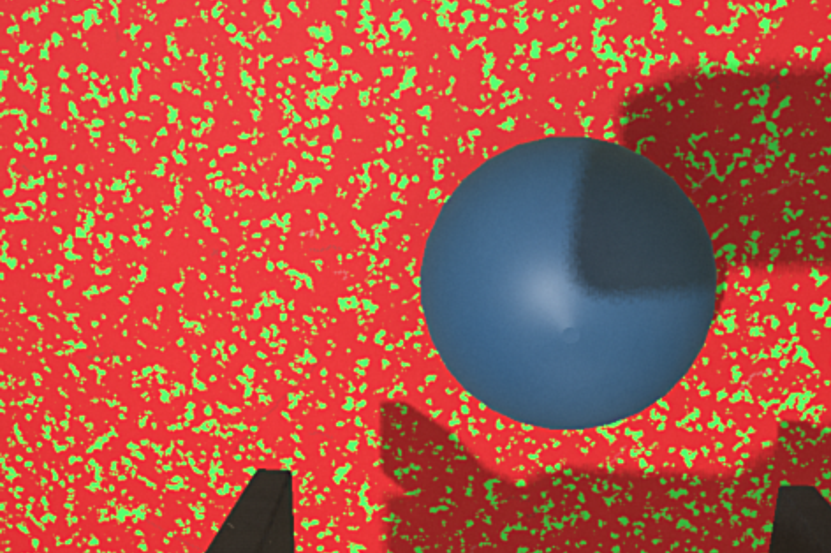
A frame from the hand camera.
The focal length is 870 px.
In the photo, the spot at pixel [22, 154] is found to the left of the gripper.
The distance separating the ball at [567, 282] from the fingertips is 3 cm.
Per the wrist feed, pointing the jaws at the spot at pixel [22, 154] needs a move up.
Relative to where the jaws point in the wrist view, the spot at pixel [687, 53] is 6 cm up.
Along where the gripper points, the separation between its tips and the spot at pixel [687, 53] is 3 cm.
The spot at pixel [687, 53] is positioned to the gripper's right.
